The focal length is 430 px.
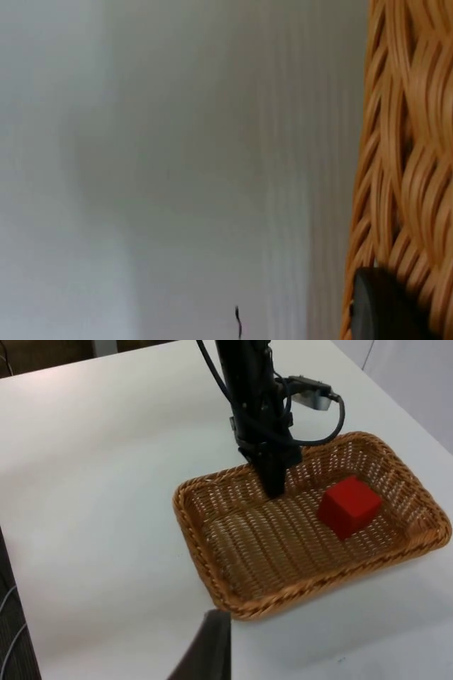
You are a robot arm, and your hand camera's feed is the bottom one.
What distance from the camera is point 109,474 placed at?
2.090 ft

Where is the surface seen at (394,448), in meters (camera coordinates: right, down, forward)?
(0.283, -0.125, 0.732)

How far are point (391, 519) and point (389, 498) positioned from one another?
3.0cm

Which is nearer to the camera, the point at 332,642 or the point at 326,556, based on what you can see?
the point at 332,642

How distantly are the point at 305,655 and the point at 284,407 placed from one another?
0.29m

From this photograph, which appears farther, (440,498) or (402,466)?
(440,498)

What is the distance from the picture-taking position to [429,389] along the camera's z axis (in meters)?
0.73

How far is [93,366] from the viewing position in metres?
0.78

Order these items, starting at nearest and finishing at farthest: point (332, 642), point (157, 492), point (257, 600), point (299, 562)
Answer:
point (257, 600) → point (332, 642) → point (299, 562) → point (157, 492)

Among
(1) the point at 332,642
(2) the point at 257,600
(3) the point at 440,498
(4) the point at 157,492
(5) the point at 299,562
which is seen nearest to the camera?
(2) the point at 257,600

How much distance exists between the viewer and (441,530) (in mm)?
540

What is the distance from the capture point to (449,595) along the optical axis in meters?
0.57

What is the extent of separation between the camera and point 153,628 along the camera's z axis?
1.667 ft

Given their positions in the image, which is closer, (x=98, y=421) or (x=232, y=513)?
(x=232, y=513)

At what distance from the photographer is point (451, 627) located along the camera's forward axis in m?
0.55

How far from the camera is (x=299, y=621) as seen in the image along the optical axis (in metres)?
0.53

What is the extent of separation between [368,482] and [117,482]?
1.207 ft

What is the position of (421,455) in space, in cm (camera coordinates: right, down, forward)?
(32.7, -11.1, 72.7)

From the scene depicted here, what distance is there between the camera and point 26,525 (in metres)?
0.57

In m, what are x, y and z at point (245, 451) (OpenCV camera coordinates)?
(0.023, -0.084, 0.507)

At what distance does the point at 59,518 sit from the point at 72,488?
0.05 metres

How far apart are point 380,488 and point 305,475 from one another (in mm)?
108

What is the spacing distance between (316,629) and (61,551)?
0.34 metres
